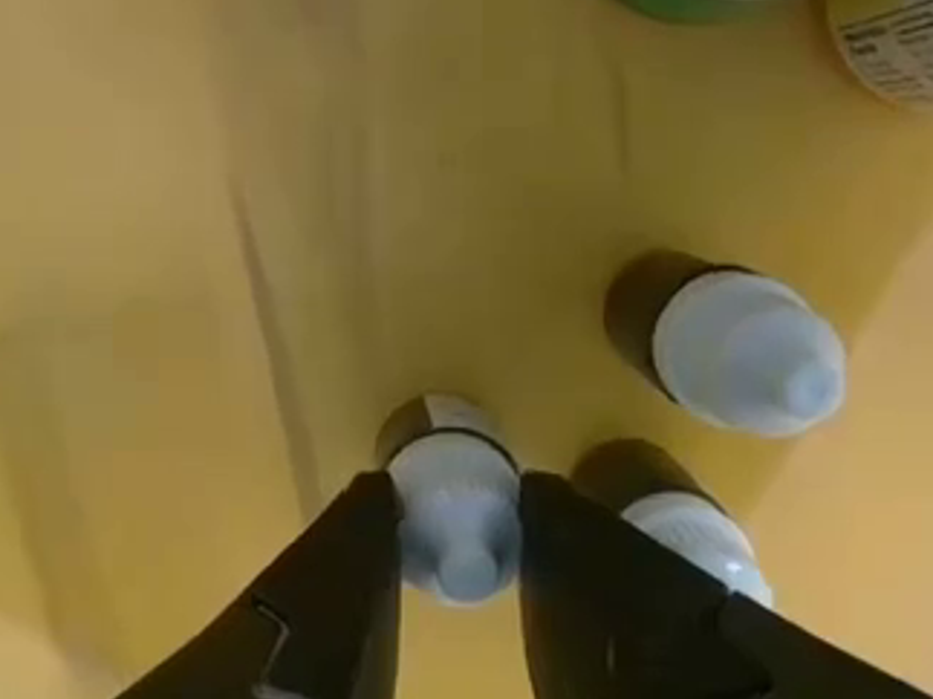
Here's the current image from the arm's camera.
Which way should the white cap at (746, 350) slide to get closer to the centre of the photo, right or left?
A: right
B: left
B: left
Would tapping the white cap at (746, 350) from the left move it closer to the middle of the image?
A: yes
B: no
B: no
